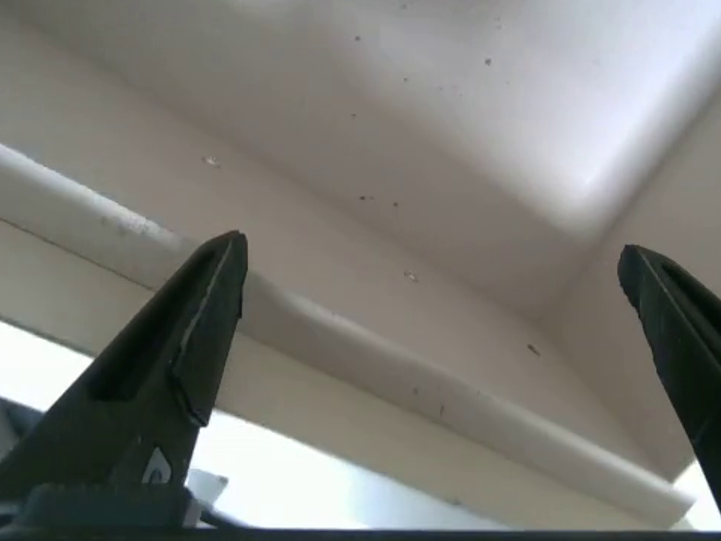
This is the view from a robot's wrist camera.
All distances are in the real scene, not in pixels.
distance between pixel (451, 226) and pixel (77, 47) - 20.8 cm
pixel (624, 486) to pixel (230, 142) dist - 23.9 cm
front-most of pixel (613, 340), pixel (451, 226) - pixel (613, 340)
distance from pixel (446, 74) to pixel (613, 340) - 16.4 cm
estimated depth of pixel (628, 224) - 26.8 cm
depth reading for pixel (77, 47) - 24.4 cm
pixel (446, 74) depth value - 25.9 cm
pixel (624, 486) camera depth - 18.0 cm
